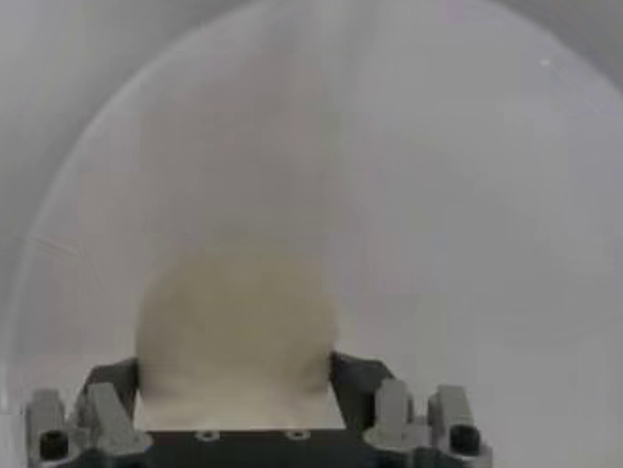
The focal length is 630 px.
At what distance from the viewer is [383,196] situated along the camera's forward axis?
11.30 inches

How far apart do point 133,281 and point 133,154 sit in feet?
0.172

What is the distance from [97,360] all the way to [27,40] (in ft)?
0.440

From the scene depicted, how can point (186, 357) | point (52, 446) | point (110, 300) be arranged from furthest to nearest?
point (110, 300)
point (186, 357)
point (52, 446)

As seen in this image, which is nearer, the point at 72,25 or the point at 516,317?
the point at 72,25

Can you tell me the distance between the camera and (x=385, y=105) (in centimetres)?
28.2

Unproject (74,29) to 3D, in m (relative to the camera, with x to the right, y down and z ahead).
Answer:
(-0.097, -0.084, 0.244)

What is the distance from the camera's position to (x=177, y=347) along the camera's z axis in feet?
0.717

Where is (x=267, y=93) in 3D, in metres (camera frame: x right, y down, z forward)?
(-0.019, -0.059, 0.264)

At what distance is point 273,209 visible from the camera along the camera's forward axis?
0.888 ft

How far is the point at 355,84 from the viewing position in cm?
27.7

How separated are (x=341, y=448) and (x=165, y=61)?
0.171 m

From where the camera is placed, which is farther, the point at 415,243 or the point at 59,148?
the point at 415,243

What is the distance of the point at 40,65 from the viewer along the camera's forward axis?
24.0 centimetres

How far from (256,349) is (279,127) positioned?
0.320ft

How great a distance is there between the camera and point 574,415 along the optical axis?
1.050 feet

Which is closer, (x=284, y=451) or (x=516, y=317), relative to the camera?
(x=284, y=451)

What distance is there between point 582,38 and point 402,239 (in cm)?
13.4

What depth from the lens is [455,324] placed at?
0.300m

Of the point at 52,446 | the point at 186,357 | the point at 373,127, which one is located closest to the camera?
the point at 52,446

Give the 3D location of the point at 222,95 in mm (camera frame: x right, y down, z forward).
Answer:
(-38, -58, 258)

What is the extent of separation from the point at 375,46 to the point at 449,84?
1.49 inches

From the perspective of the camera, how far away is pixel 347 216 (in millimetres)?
282
